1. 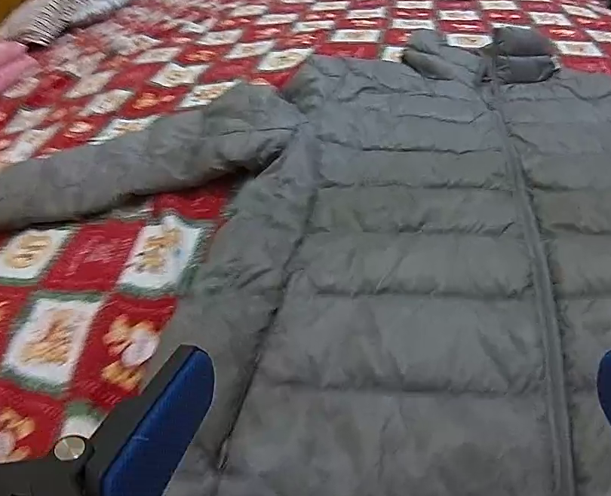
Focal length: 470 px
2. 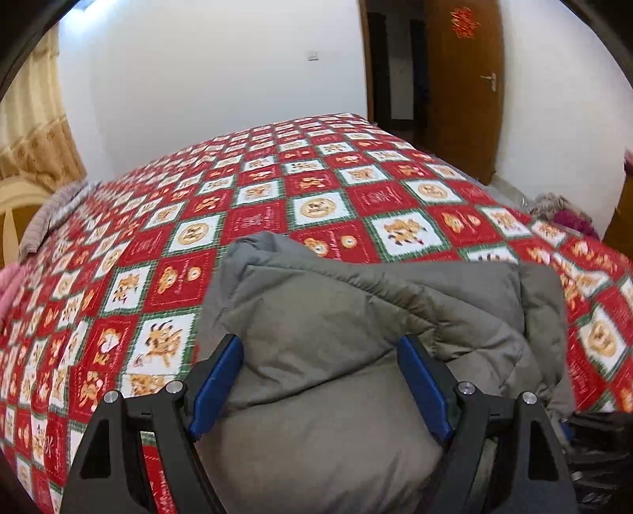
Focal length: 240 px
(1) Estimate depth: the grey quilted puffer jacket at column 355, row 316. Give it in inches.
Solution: approximately 4.1 in
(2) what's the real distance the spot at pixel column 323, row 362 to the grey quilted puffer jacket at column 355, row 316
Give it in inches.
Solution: approximately 1.0 in
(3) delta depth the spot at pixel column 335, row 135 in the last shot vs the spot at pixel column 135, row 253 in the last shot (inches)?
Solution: approximately 12.7 in
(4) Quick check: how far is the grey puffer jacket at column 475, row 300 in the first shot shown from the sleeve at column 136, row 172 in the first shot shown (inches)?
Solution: approximately 13.4 in
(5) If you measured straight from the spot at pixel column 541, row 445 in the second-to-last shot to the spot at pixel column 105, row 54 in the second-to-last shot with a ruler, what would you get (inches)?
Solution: approximately 39.5 in
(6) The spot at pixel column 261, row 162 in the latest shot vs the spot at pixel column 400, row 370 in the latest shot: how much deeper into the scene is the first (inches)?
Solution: approximately 17.4 in
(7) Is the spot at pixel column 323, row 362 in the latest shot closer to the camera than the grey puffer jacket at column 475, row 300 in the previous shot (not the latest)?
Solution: yes
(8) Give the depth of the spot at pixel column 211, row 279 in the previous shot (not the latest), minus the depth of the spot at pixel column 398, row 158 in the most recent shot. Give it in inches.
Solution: -6.3 in
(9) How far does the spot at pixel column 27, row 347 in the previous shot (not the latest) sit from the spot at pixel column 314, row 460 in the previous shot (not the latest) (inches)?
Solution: approximately 9.3 in
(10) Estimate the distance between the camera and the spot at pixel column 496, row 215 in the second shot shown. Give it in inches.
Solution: approximately 11.9 in
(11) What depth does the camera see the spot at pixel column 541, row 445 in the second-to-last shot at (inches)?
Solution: approximately 8.2 in
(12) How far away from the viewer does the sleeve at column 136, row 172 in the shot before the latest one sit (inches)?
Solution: approximately 17.4 in
